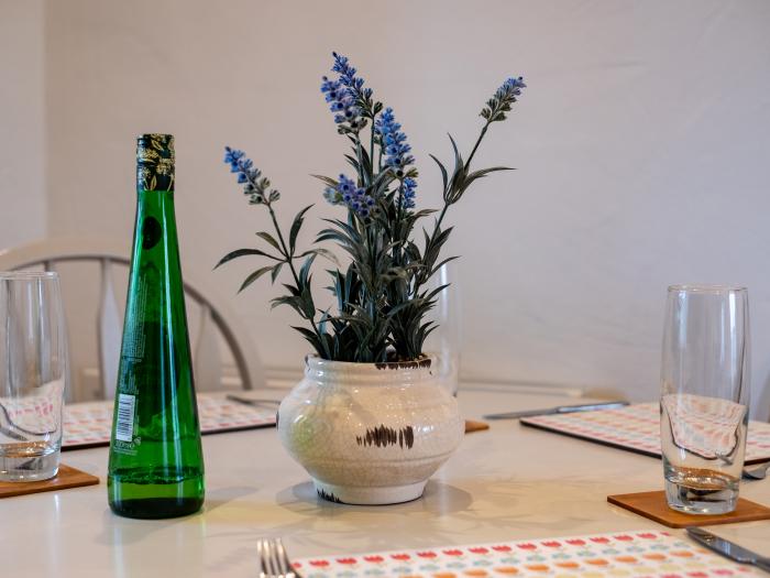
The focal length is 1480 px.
Measured across, the crackle glaze pot comes to thirteen centimetres.
The estimated width of the drinking glass located at (x=704, y=395) is six centimetres.
The physical length of the green glass bottle comes to roughly twenty-seven centimetres.
Lengthwise, the drinking glass located at (x=704, y=395) comes in at around fifteen centimetres.
At full length, the gold foil bottle cap measures close to four centimetres.
In camera coordinates, the green glass bottle has a depth of one hundred three centimetres.
